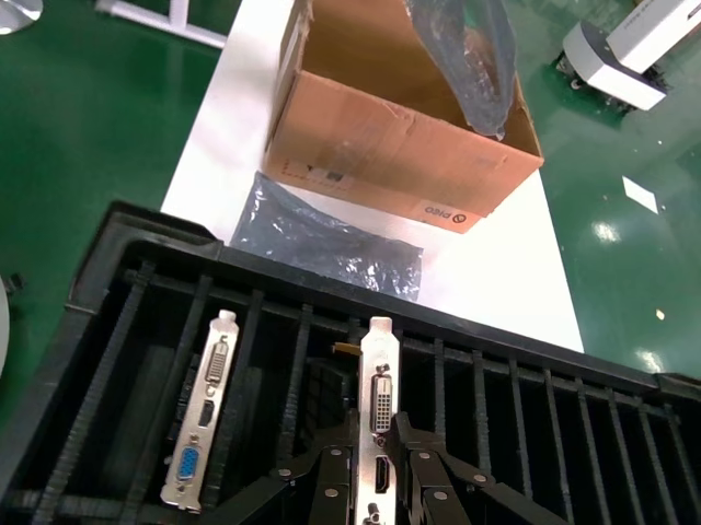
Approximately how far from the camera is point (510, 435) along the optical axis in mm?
361

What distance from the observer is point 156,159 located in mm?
1352

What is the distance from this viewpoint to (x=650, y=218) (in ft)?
8.236

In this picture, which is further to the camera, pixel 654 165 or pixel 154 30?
pixel 654 165

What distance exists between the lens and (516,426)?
1.184ft

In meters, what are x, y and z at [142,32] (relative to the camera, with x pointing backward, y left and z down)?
(-1.584, 0.783, -0.871)

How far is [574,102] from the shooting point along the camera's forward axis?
2.892 meters

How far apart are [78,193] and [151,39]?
29.31 inches

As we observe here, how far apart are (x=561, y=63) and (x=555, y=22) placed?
83.0 cm

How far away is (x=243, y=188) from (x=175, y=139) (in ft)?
3.450

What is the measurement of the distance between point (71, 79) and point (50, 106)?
13.6 centimetres

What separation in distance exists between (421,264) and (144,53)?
150.1 centimetres

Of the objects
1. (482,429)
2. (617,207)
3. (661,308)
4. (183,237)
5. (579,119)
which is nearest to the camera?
(183,237)

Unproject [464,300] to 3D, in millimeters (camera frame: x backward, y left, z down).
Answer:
(-581, -152, 48)

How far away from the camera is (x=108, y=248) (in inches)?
10.83

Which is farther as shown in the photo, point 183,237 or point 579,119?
point 579,119

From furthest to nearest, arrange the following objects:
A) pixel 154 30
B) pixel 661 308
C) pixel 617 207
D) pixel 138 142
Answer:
pixel 617 207 > pixel 661 308 > pixel 154 30 > pixel 138 142

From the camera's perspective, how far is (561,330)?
2.057 ft

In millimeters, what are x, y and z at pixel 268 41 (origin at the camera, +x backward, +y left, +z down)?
(-692, 136, -365)

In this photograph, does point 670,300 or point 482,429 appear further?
point 670,300

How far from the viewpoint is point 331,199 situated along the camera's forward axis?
0.575 m

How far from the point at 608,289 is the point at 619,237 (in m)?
0.434

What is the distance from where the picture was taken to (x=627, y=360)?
70.94 inches
